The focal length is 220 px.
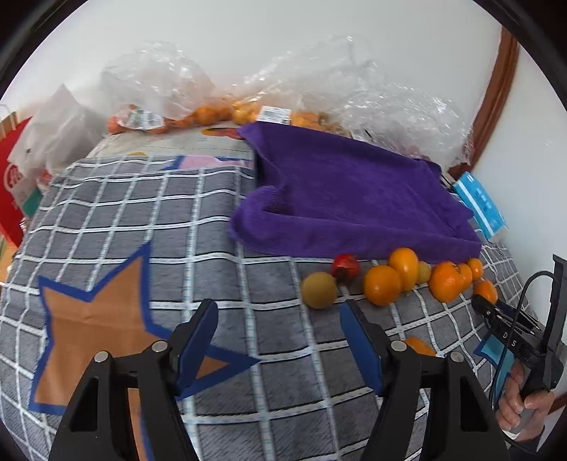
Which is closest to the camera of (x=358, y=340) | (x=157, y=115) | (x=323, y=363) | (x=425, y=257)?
(x=358, y=340)

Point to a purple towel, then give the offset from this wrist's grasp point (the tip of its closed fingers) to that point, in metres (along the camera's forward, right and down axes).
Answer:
(354, 199), offset (0.120, 0.092, -0.092)

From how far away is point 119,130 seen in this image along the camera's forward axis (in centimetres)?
26.9

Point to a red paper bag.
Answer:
[14,177]

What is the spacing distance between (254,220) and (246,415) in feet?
0.428

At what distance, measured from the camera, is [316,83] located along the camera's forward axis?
1.040ft

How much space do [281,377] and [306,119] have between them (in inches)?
14.85

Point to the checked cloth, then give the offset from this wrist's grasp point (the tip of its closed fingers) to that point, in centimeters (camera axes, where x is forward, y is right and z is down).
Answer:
(142, 213), offset (4.8, -13.2, -6.7)

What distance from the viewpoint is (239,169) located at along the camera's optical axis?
241mm

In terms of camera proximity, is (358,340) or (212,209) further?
(212,209)

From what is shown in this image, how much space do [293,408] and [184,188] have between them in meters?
0.218

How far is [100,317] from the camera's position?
10.8 centimetres

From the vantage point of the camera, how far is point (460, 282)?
0.533ft

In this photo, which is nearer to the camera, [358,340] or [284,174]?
[358,340]

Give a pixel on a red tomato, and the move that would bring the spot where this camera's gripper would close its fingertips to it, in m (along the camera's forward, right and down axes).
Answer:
(346,266), offset (0.036, 0.053, -0.019)

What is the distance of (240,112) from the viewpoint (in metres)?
0.334

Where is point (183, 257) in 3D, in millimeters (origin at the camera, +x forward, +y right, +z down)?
(156, -74, 9)

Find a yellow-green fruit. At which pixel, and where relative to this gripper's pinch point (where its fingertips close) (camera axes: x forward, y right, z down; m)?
(319,289), offset (0.016, 0.028, -0.005)

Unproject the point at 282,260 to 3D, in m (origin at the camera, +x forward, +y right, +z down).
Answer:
(0.176, 0.002, 0.011)

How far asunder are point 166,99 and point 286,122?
0.200 meters

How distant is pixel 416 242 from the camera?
186mm

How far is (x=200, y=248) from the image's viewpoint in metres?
0.163
